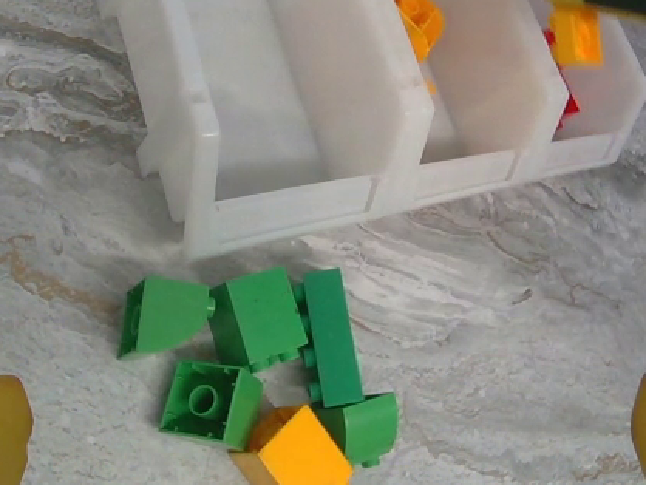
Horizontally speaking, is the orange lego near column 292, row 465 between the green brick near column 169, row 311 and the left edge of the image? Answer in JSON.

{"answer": "no"}

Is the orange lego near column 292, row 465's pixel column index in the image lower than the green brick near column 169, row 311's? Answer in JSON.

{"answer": "no"}

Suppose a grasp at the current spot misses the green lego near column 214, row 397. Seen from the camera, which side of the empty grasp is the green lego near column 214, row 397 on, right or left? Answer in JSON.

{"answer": "left"}

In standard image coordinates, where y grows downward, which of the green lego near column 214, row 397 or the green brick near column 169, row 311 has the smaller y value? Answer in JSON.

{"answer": "the green brick"}

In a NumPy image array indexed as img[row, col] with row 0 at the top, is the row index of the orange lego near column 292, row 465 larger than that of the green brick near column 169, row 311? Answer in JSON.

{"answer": "yes"}

